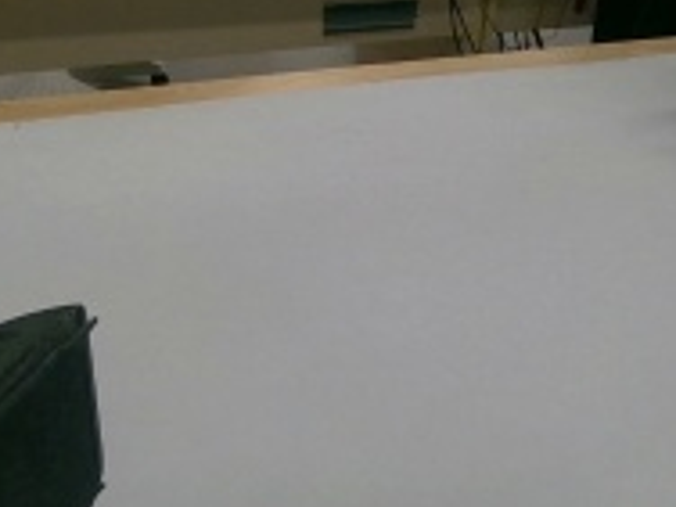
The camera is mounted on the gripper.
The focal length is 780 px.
How far is pixel (390, 213) from where the picture was taken (cm)? No need to be exact. Don't use digits.
Thirty-four centimetres
From the camera's viewpoint, is pixel (120, 487) closer in than pixel (508, 246)? Write 1 for yes and 0 for no.
1
Tell me the distance from the camera to pixel (663, 447). Use cm. No need to be exact. Don't use digits.
Twenty-two centimetres
Pixel (271, 124) is less than 80 centimetres from camera, true? Write 1 for yes and 0 for no.
1
Depth of pixel (300, 149) from the viewer (cm)? No need to be exact. Don't use digits.
Forty centimetres
How far is pixel (357, 321) from pixel (120, 487) (cm)? No need to be exact. Don't use digits.
Ten centimetres
